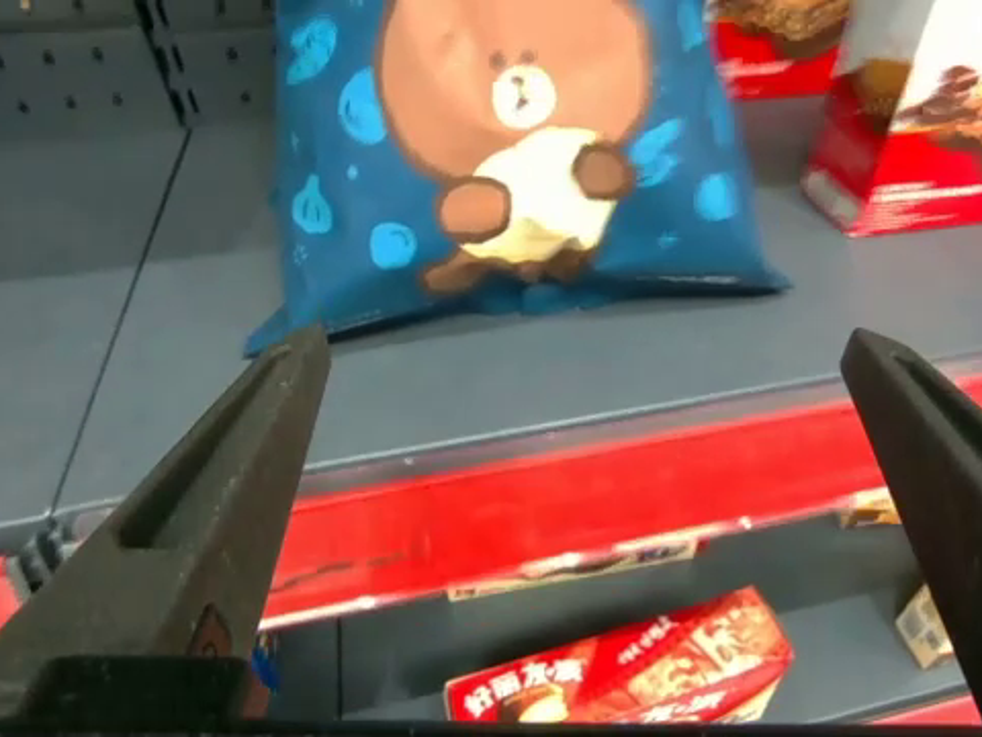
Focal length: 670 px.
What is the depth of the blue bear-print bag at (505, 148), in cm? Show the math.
True size ≈ 16.6 cm
Edge pixels: (279, 174), (732, 122)
Size in the image = √((732 - 279)² + (174 - 122)²) = 456 px
Depth = focal length · true size / size in the image = 670 · 16.6 / 456 = 24.4 cm
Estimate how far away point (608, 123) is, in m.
0.223
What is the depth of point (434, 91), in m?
0.215
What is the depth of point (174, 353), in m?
0.255
